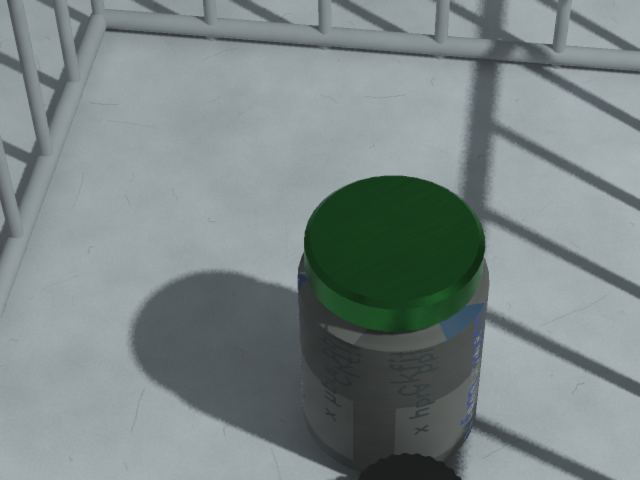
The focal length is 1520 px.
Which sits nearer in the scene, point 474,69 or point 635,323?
point 635,323

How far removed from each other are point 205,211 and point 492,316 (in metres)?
0.129

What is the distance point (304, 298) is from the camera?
0.499 m

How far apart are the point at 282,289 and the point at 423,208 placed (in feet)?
0.394

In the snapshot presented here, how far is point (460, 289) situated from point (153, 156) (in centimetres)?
21.9

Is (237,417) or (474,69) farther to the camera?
(474,69)

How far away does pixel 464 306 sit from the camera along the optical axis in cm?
48.7

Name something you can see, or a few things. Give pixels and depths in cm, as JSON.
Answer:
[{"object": "jar", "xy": [391, 320], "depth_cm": 47.7}]

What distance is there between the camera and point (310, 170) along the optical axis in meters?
0.649

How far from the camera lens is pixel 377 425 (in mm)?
515

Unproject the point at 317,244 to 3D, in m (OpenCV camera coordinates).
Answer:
(-0.001, 0.001, 0.489)

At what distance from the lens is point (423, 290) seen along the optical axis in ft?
1.559

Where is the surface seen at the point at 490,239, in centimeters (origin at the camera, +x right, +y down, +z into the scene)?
(7.0, 0.0, 62.1)

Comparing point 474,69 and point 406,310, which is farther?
point 474,69

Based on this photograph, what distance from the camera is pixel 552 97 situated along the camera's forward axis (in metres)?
0.678

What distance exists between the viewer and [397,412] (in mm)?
509

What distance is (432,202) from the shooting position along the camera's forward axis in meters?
0.501

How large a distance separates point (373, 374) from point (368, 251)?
0.041 metres
